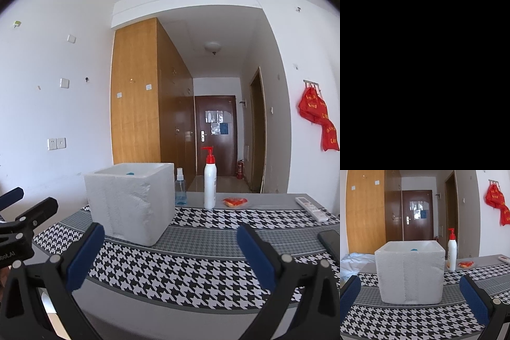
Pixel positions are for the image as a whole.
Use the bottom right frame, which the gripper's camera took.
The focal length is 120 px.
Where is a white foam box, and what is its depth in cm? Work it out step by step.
Position in the image: (410, 274)
Edge pixels: (376, 273), (443, 271)
Span in the image = sqrt((443 - 376)^2 + (273 - 271)^2) = 67 px
Physical span: about 17.5 cm
Depth = focal length * physical span / span in the image = 120 * 17.5 / 67 = 31.3 cm
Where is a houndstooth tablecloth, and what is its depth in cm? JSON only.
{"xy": [409, 323], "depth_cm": 23.9}
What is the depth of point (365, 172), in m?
1.400
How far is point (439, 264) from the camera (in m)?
0.285
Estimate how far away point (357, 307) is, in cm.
28.8
